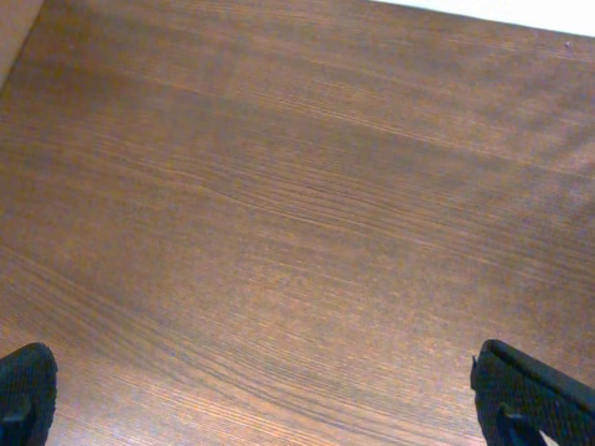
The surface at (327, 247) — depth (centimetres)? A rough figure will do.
37
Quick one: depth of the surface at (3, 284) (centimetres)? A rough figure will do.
38
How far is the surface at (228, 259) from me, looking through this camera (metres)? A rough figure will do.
0.38
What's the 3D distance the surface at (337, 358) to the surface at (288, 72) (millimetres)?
288
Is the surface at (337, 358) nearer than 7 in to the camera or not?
No
